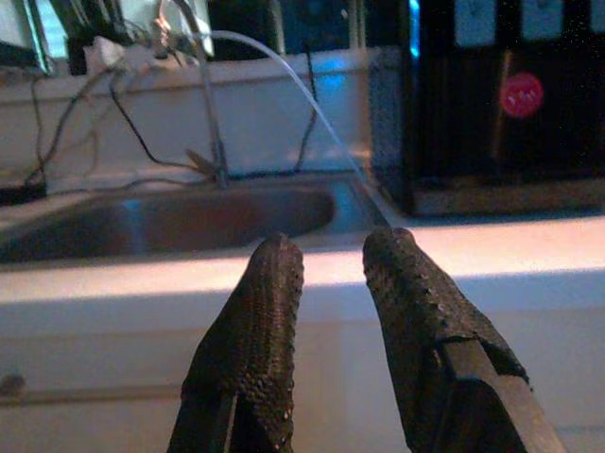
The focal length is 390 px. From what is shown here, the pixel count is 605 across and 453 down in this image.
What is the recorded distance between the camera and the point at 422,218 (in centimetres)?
41.4

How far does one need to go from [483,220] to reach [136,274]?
338 mm

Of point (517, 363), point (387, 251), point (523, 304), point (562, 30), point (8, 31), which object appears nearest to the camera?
point (517, 363)

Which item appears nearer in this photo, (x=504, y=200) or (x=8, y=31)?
(x=504, y=200)

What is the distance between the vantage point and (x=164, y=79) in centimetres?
71.7

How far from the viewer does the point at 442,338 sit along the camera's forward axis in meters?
0.062

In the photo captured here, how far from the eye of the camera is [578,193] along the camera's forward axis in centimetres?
39.1

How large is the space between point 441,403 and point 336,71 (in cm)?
70.2

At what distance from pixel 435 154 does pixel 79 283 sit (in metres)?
0.357

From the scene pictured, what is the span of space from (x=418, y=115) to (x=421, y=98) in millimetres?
17

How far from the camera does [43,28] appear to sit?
87.5cm

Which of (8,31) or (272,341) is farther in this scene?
(8,31)

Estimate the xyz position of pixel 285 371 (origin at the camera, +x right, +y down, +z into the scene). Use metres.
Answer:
(-0.003, 0.025, 0.064)

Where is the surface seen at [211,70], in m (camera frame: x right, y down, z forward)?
(-0.174, -0.284, 0.697)

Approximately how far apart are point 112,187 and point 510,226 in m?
0.743

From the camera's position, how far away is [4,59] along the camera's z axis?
824mm

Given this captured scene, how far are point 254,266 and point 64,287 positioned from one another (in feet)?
0.934

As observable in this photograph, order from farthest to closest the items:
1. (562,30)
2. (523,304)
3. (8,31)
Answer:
(8,31), (562,30), (523,304)

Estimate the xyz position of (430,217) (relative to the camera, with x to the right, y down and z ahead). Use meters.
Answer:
(0.134, -0.008, 0.411)

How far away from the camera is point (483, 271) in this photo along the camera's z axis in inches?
11.09

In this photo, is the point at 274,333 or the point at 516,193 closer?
the point at 274,333

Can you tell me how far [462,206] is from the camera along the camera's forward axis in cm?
40.2

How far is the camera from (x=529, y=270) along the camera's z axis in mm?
277
